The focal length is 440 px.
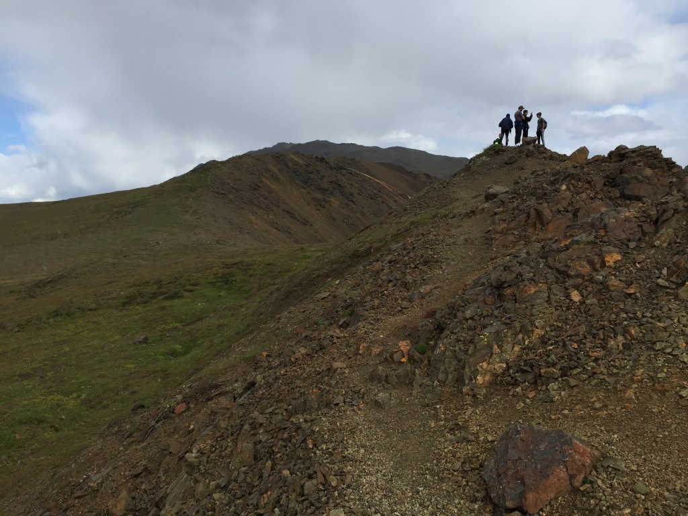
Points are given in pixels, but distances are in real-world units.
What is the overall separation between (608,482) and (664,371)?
9.19ft

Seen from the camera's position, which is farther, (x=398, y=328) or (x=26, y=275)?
(x=26, y=275)

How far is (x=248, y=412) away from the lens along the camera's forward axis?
39.2 feet

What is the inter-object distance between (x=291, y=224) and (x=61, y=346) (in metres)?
46.9

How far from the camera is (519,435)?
797cm

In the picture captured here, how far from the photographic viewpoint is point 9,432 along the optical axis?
64.6 ft

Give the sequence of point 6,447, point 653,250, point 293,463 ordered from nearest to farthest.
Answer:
1. point 293,463
2. point 653,250
3. point 6,447

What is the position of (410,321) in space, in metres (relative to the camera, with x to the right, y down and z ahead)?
(1.97, 1.87, 13.09)

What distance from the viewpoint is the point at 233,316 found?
30.4 meters

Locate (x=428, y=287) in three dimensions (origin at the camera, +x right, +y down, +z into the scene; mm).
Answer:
(2802, 993, 14781)

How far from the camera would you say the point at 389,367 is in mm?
11461

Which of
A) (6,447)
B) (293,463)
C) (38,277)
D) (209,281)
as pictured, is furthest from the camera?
(38,277)

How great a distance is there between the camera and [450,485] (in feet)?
26.2

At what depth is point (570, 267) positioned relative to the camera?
1148 cm

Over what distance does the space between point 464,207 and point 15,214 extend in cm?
8093

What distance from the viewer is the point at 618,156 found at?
17672 mm

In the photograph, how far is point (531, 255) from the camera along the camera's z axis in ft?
41.9

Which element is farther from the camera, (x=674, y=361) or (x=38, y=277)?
(x=38, y=277)

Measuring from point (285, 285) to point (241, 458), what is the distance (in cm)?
1786

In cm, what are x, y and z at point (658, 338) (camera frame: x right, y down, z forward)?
(641, 163, 905)

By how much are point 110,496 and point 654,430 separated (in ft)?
42.5

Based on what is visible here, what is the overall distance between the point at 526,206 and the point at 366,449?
471 inches

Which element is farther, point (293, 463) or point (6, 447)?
point (6, 447)
